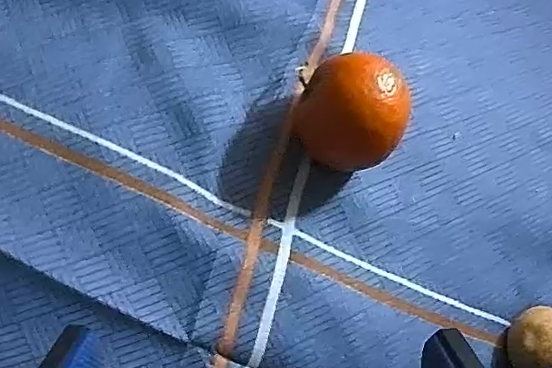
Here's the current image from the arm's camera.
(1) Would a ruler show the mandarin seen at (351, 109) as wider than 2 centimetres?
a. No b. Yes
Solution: b.
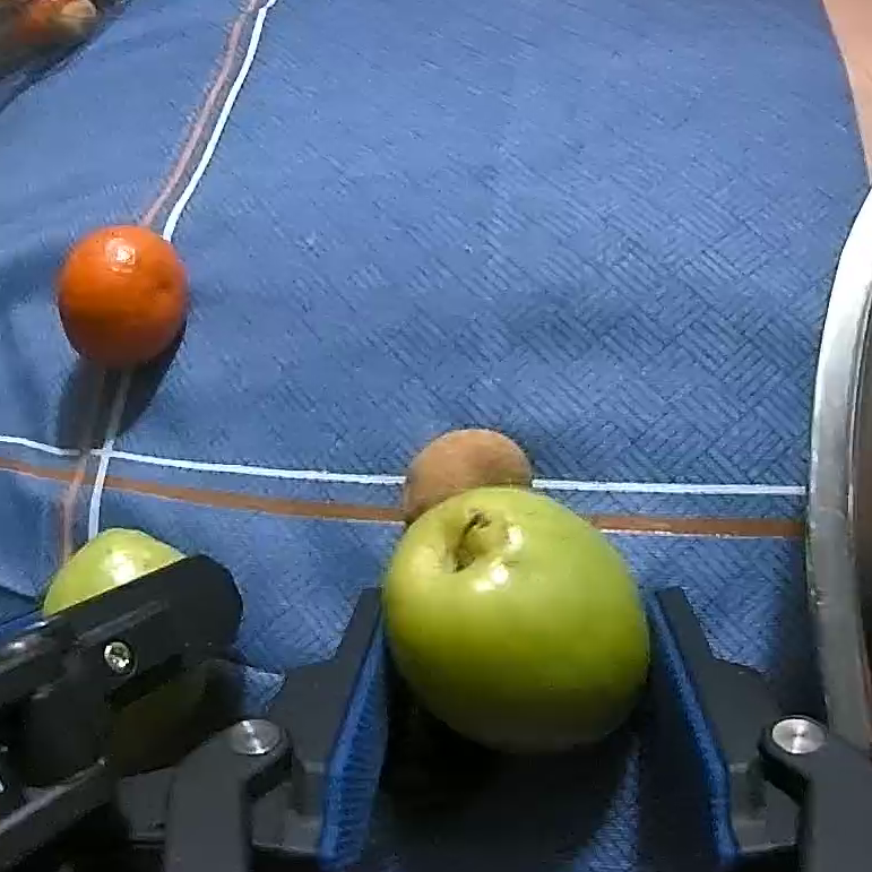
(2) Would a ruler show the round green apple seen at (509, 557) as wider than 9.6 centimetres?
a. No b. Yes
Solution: a.
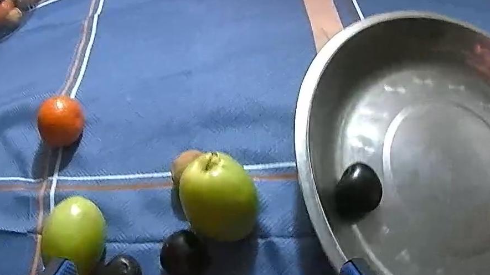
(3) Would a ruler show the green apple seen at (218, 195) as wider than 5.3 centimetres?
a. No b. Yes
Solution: a.
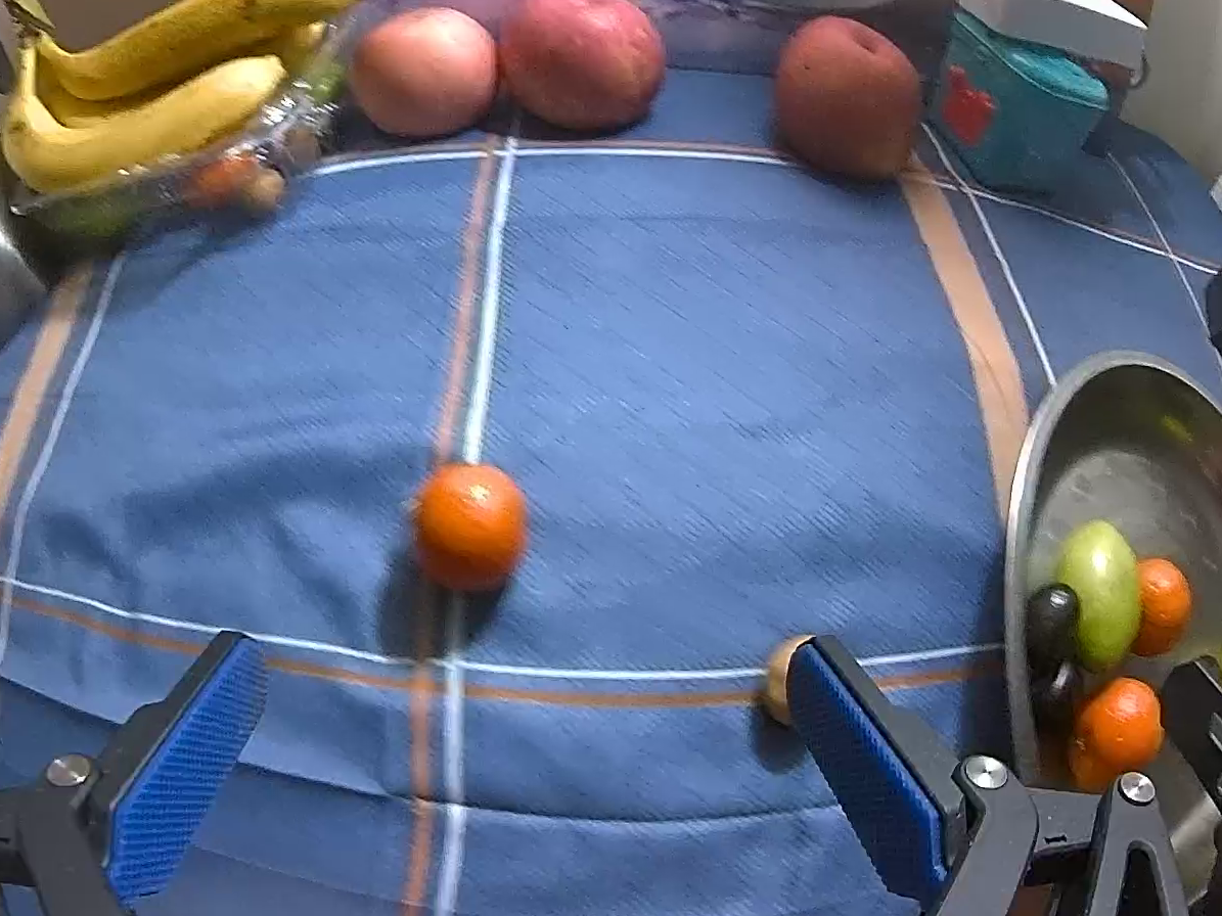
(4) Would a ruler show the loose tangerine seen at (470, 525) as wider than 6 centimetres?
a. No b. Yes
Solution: a.
